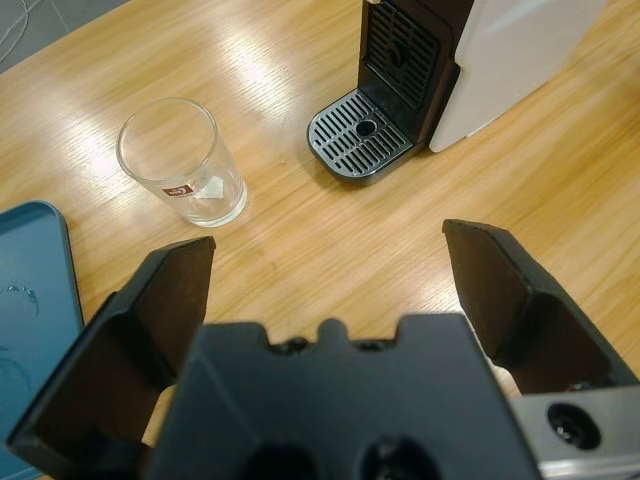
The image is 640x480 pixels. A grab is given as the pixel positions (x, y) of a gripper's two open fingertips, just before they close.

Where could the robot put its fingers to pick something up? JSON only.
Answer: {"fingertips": [[123, 184], [220, 119]]}

